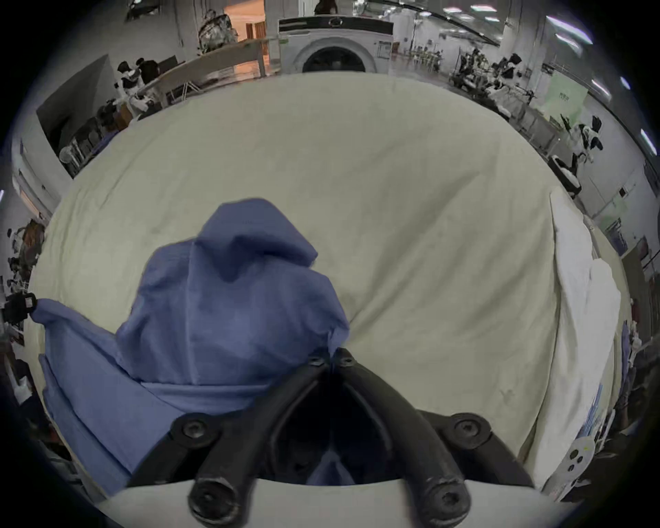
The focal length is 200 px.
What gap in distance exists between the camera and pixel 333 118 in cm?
21.8

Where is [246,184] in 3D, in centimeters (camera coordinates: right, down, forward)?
(-7.8, -7.4, 16.3)

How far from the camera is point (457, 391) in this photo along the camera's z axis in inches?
3.66

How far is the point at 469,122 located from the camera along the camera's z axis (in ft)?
0.868

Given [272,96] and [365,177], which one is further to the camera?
[272,96]

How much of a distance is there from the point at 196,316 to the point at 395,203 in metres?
0.210

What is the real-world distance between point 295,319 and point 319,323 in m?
0.020

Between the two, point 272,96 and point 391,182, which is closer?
point 391,182

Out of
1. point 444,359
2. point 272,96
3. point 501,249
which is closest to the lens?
point 444,359

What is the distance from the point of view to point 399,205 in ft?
0.495

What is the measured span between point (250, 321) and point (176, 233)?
0.107m

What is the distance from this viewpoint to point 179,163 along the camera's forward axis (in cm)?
19.1

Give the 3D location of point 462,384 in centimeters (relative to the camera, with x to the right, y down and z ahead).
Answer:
(8.9, 8.0, 9.5)

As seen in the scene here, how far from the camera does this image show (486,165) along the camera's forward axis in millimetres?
189

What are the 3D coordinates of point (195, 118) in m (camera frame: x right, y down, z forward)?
(-0.283, -0.306, 0.268)

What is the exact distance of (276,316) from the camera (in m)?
0.160

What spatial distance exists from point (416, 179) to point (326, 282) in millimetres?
129

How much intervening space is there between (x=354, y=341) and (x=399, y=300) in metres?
0.039

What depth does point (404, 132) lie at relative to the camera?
206mm

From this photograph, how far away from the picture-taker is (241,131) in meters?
0.211

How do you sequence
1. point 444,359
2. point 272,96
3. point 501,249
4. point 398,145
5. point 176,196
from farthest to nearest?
point 272,96 > point 398,145 > point 176,196 > point 501,249 > point 444,359

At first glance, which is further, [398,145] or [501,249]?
[398,145]

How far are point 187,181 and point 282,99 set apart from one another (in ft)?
0.768
